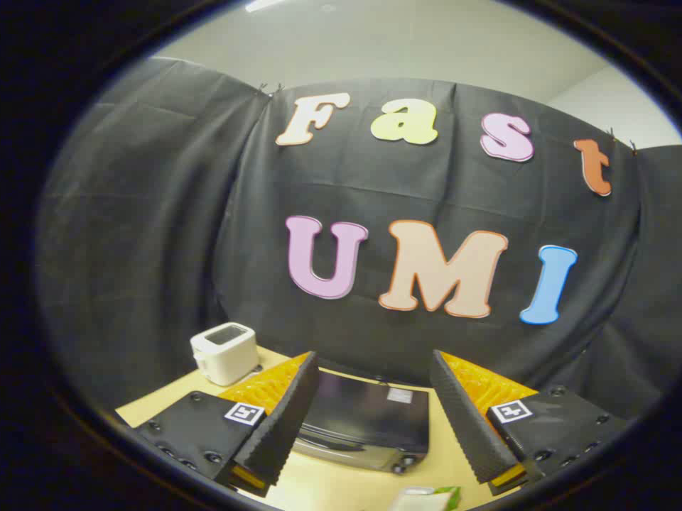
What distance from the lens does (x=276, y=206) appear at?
83.4 centimetres

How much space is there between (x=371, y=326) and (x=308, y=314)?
0.773 ft

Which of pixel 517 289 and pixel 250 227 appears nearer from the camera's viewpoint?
pixel 517 289

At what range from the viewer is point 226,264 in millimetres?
935

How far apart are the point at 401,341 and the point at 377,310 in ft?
0.477

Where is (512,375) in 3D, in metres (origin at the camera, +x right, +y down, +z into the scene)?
(0.601, 0.507, 0.560)

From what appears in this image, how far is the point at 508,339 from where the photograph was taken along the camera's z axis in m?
0.575

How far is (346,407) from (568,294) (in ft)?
2.607

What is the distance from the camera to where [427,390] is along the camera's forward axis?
64.8cm

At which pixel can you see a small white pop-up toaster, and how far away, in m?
[224, 350], 0.548 m

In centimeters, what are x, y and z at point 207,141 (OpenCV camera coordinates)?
(-61.2, -56.3, 76.5)

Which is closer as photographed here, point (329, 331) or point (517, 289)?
point (517, 289)

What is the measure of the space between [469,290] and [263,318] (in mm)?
780

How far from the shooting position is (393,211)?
2.229 feet

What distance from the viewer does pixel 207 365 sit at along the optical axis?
20.16 inches

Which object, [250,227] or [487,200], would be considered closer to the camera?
[487,200]

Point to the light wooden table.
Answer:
(148, 405)

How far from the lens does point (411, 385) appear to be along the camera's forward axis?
69.2 cm

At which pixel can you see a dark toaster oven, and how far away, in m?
[365,419], 0.327 m

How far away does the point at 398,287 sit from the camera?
2.250ft
